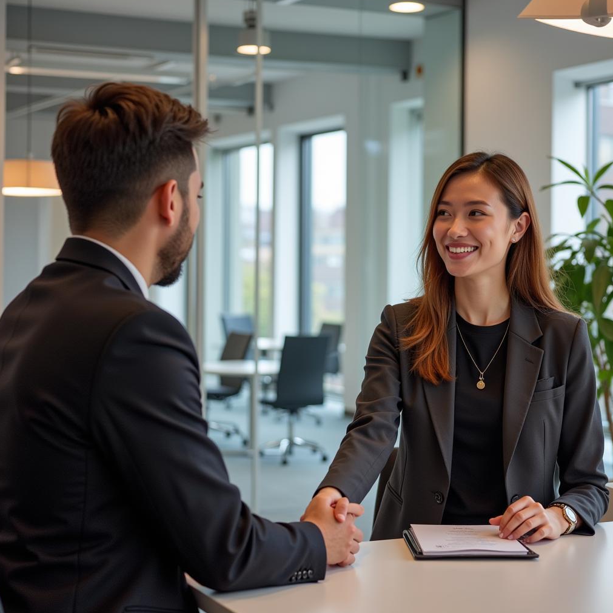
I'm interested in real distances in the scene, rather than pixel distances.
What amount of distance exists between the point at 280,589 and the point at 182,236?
604mm

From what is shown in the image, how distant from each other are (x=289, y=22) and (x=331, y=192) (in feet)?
16.1

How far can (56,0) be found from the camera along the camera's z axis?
425 centimetres

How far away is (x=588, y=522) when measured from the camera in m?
1.84

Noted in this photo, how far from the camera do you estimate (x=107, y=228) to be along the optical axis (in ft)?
4.51

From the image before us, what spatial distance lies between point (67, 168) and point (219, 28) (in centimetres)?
353

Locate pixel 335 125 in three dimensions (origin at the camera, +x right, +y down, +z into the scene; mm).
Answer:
(313, -1953, 9303)

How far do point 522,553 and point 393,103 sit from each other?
3.99 meters

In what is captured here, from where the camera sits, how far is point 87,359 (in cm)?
123

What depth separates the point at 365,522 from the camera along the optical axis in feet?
16.5

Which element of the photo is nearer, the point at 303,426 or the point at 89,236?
the point at 89,236

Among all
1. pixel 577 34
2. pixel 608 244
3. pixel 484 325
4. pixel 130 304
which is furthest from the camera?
pixel 577 34

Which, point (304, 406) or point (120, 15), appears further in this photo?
point (304, 406)

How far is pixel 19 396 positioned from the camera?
1269 millimetres

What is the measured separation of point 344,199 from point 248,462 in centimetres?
505

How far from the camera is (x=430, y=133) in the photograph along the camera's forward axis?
545 cm

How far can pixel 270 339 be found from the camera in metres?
9.53

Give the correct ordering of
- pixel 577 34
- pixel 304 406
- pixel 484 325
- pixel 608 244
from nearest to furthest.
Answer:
1. pixel 484 325
2. pixel 608 244
3. pixel 577 34
4. pixel 304 406

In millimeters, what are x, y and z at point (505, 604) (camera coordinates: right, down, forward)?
(322, 480, 1394)

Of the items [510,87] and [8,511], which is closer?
[8,511]

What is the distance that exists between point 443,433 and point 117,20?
3.30 m

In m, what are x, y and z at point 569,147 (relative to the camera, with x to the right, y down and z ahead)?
(1.57, -0.95, 5.16)

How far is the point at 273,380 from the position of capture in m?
6.95
